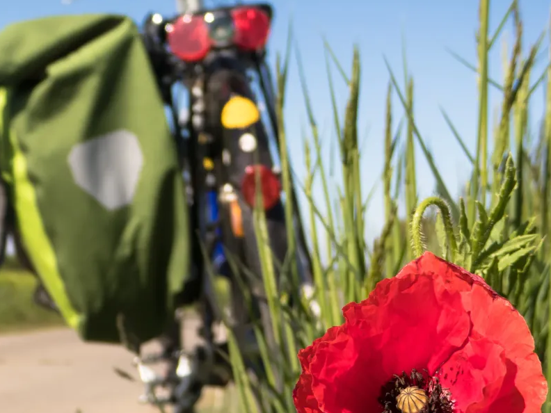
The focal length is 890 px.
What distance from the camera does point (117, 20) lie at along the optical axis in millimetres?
2059

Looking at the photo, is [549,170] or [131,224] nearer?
[549,170]

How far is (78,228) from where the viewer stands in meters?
1.91

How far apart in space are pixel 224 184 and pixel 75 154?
1.34 ft

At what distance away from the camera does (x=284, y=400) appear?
0.99m

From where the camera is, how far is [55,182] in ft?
6.20

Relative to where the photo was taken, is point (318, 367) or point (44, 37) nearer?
point (318, 367)

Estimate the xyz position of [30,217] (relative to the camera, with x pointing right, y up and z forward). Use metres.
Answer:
(-0.56, -0.03, 1.99)

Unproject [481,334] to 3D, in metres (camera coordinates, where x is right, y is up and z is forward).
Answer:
(0.10, -0.06, 0.44)

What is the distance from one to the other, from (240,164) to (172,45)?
35cm

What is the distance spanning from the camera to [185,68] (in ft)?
7.23

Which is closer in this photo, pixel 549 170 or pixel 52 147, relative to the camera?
pixel 549 170

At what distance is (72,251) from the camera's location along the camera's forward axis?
6.27 ft

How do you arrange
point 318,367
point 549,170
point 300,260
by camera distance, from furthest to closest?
point 300,260 → point 549,170 → point 318,367

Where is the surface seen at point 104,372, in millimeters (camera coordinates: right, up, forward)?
(-1168, -1143, 6048)

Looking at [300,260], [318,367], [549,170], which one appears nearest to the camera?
[318,367]

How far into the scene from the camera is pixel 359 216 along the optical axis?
937 millimetres

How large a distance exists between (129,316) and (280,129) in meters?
1.13

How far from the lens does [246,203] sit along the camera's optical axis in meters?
2.00

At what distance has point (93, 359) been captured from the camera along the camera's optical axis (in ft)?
22.3

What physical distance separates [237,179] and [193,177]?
0.53 ft

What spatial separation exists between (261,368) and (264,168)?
0.66m

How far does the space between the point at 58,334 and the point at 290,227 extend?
865 centimetres
